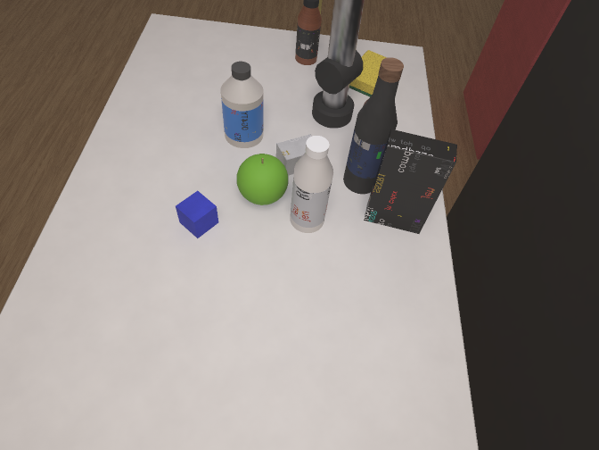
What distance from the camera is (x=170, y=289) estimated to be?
623mm

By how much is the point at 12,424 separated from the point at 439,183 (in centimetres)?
59.9

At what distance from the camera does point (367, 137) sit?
644 millimetres

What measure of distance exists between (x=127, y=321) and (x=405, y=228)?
1.405 feet

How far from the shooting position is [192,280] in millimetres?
633

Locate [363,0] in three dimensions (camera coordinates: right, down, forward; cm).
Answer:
(9.5, -33.4, 65.8)

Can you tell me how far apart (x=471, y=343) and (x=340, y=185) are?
734 millimetres

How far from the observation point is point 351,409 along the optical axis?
547 millimetres

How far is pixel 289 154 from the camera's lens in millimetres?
729

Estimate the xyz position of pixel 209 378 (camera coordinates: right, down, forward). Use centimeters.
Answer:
(-11.2, 19.1, 55.8)

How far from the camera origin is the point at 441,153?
577 mm

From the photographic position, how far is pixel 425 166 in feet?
1.930

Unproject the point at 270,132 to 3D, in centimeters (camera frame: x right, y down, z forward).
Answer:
(-5.3, -16.9, 81.5)

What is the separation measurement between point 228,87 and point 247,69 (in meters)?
0.043

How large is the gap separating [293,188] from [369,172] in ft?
0.461

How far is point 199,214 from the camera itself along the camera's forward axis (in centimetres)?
64.8

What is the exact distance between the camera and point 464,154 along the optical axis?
213.7 cm

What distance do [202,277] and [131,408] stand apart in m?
0.187
